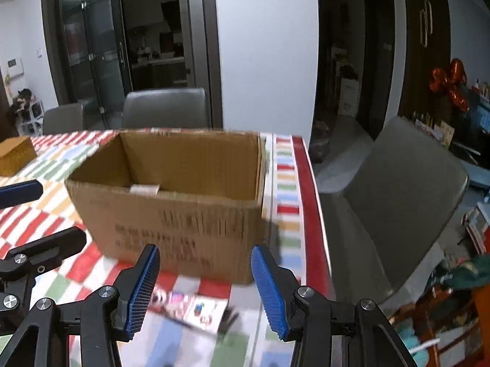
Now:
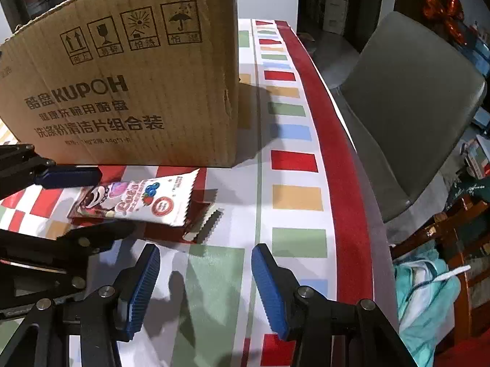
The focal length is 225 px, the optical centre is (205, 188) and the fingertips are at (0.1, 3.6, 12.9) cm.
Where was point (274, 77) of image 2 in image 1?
[284, 211]
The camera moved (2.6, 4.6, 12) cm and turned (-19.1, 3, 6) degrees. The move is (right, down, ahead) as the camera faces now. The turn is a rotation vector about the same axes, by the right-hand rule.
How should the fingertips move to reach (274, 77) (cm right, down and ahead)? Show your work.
Match in image 1: (284, 211)
Lens distortion: too large to triangulate
Depth by eye ~ 25.8 cm
Right of the camera ~ 9.0 cm
Down from the camera ~ -14.6 cm
From the fingertips = (right, down, depth) - fingertips = (9.0, -14.6, 25.8) - (0.1, 3.6, 12.9) = (8.9, -18.2, 12.9) cm
Would the fingertips close on that exact spot? no
